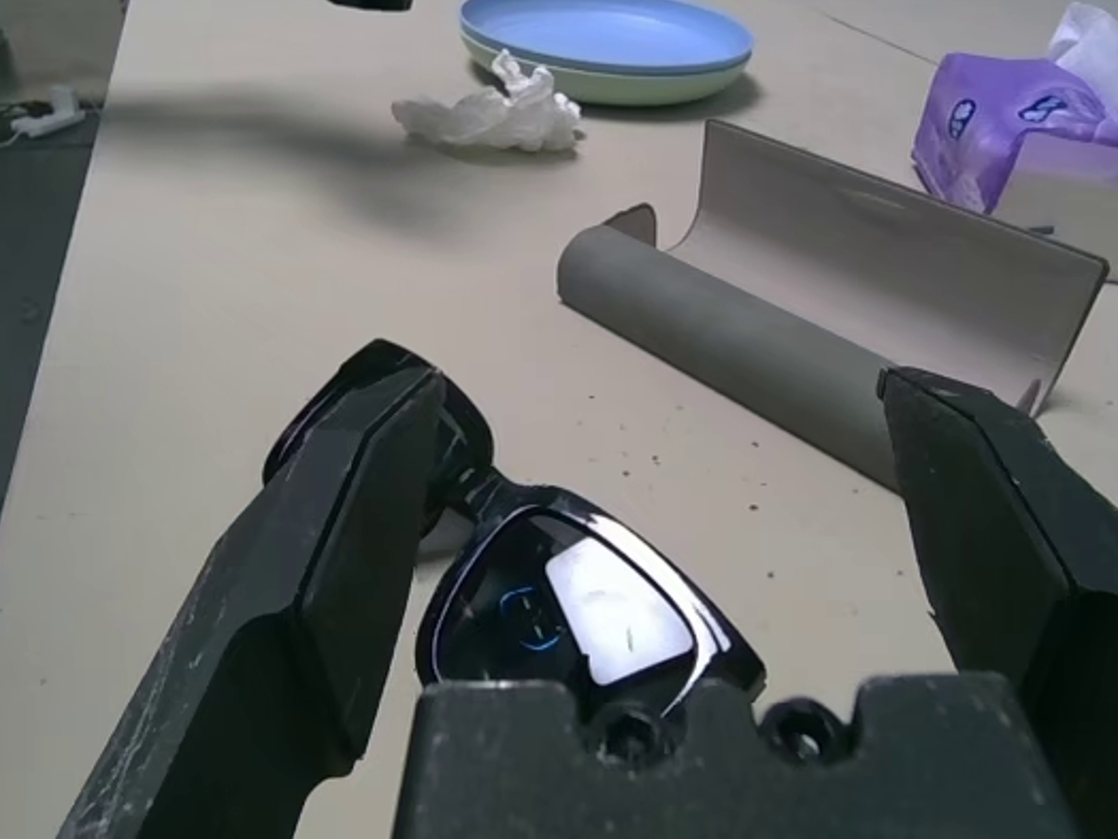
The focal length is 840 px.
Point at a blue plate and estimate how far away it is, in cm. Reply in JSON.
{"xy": [582, 28], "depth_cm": 59.0}
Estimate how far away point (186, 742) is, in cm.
6.5
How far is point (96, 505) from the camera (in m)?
0.194
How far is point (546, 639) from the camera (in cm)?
16.3
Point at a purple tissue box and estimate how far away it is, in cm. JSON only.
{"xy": [1018, 145], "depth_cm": 34.0}
